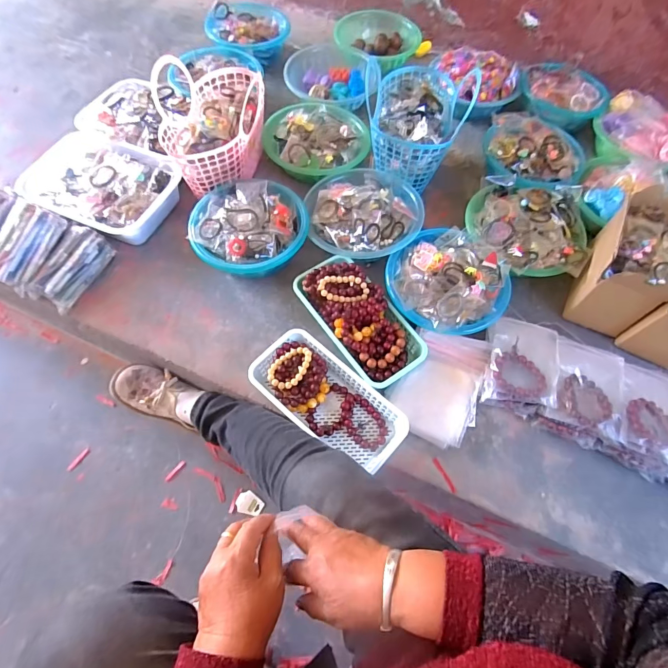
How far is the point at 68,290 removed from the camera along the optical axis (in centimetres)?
75.3

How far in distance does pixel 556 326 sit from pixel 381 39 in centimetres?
95.4

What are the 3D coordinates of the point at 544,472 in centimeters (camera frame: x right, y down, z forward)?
(35.1, 23.1, 63.3)

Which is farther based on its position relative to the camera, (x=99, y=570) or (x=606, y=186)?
(x=606, y=186)

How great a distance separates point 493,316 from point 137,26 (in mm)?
1355

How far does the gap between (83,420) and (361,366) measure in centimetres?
61.9

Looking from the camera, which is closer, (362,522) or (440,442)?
(362,522)

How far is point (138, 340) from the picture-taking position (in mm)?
732

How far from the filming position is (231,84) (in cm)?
86.5

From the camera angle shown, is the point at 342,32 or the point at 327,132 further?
the point at 342,32

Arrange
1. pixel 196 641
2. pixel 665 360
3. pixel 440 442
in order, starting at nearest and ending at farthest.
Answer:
pixel 196 641 → pixel 440 442 → pixel 665 360

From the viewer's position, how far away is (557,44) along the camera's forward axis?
1.092 meters

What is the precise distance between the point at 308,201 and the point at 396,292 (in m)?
0.279

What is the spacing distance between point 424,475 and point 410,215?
49.0cm

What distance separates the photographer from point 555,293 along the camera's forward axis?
2.573 ft

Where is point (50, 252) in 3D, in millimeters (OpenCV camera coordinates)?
(-525, -151, 752)

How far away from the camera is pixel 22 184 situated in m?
0.808

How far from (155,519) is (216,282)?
477mm

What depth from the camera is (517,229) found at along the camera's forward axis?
2.538ft

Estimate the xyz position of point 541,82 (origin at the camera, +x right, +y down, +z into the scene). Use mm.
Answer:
(527, -635, 1000)

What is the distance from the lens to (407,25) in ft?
3.796

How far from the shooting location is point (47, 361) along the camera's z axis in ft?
2.994

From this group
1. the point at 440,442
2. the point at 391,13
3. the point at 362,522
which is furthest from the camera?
the point at 391,13
